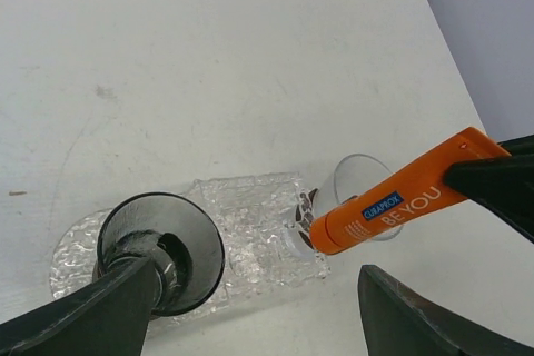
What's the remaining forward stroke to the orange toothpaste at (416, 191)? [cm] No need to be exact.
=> About 9 cm.
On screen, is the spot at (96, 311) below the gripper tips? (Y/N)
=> Y.
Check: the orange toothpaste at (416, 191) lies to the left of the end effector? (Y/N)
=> N.
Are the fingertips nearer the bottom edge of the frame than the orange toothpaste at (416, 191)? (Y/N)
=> Y.
